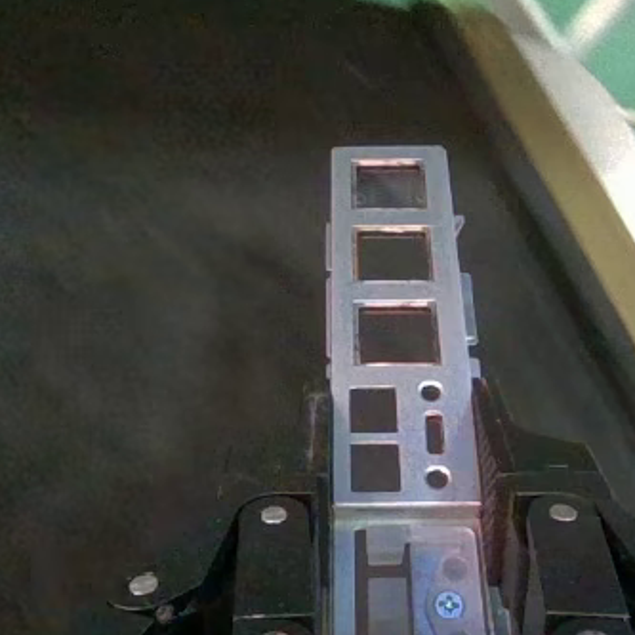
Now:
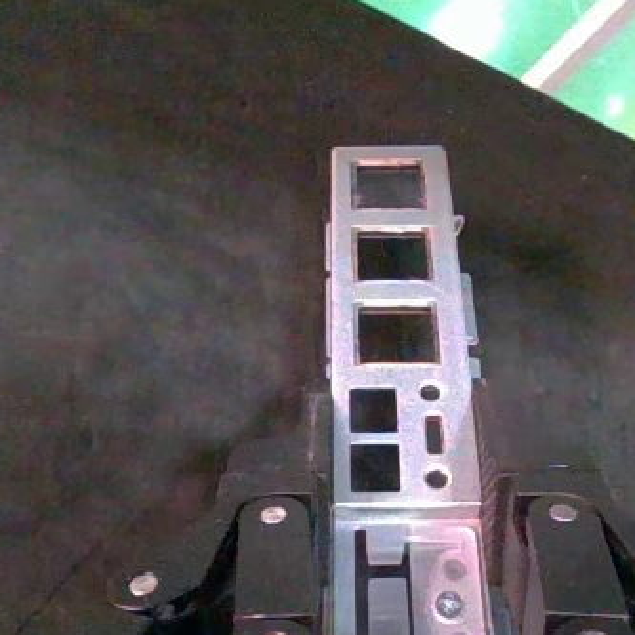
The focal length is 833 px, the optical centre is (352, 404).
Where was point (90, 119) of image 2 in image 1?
out of view
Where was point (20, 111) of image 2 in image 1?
out of view
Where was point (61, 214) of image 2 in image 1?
out of view
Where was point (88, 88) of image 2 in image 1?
out of view
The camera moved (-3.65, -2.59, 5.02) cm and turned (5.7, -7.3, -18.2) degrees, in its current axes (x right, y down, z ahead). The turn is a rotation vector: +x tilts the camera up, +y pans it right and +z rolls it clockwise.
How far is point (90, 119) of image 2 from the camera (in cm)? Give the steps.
Match in image 1: out of view, so can't triangulate
Depth ≈ 17.8 cm
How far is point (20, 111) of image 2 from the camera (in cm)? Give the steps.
Match in image 1: out of view, so can't triangulate
Depth ≈ 16.9 cm
